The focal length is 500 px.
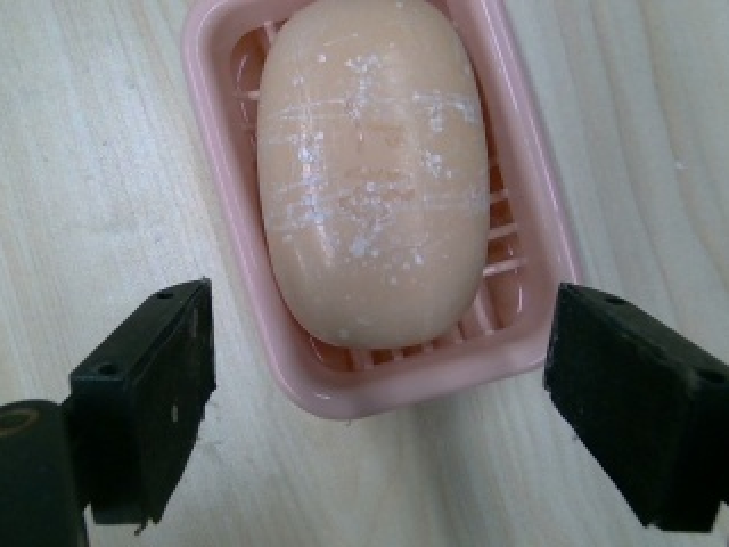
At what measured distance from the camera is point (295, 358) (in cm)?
12.9

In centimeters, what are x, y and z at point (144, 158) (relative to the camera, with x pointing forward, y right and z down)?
(15.9, -7.3, -3.8)

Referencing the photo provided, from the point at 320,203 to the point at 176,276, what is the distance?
7.0 centimetres

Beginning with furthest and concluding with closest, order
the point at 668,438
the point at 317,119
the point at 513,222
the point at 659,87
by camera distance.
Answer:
the point at 659,87 → the point at 513,222 → the point at 317,119 → the point at 668,438

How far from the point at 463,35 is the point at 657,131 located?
73mm

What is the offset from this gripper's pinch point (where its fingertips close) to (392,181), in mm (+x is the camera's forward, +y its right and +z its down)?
(3, 5, -28)

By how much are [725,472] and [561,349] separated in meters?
0.030

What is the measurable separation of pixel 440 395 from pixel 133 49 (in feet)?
0.478

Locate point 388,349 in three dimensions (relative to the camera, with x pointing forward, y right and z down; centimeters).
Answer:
(13.5, 0.6, 2.1)

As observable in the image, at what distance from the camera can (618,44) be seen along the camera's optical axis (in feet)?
0.524

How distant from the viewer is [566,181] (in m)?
0.161

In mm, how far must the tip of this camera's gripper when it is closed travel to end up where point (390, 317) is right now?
10

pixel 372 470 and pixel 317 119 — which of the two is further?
pixel 372 470

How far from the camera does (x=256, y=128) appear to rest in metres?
0.129

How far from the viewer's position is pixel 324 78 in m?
0.116

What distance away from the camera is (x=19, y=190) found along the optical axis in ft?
0.521

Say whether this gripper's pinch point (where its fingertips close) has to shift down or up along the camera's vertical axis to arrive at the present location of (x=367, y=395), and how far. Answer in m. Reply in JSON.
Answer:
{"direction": "down", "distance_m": 0.025}

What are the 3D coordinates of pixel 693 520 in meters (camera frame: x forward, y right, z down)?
(0.070, 0.045, 0.034)

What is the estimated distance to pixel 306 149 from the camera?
116mm

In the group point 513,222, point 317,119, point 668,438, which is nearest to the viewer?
point 668,438

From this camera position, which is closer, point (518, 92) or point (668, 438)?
point (668, 438)

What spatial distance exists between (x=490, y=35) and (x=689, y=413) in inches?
3.97

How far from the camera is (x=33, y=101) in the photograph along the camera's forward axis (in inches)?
6.23

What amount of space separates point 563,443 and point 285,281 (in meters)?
0.107

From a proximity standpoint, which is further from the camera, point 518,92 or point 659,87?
point 659,87

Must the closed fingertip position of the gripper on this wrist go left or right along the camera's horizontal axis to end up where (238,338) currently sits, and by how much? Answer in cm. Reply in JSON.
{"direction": "left", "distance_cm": 4.3}

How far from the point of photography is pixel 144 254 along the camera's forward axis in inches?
6.27
